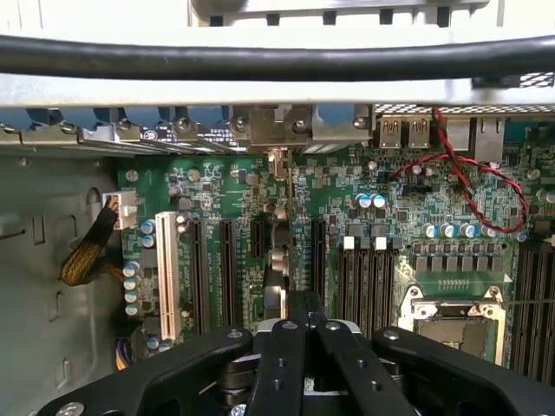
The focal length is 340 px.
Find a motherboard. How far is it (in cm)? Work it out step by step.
Position in the image: (238, 230)
Opposite edges: (123, 244), (536, 244)
Apparent size = 536 - 123 = 413 px
Physical size ~ 27.7 cm
Distance from the camera = focal length * physical size / apparent size = 340 * 27.7 / 413 = 22.8 cm
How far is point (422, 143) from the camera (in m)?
0.210
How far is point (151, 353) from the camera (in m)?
0.239
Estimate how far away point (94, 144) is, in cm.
13.2
